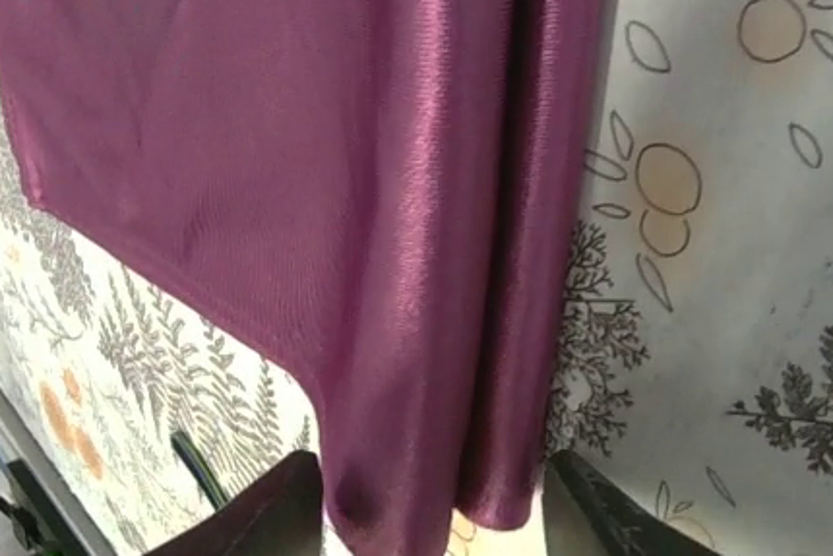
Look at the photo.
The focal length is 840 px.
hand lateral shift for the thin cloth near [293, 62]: Left by 1.0 in.
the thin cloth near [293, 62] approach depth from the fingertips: 2.5 in.
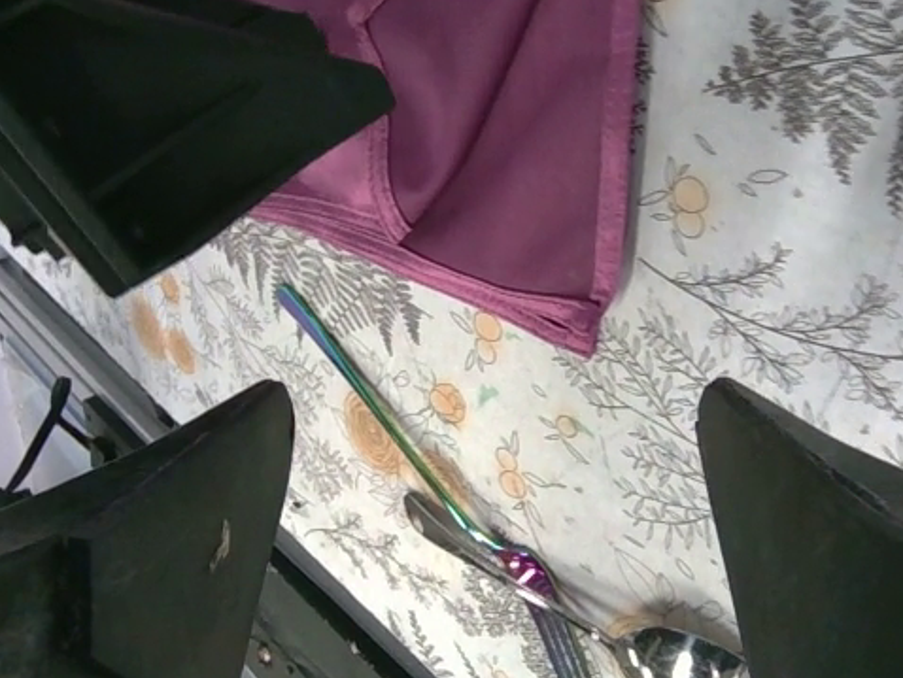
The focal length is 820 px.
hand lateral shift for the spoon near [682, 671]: Right by 2.3 in.
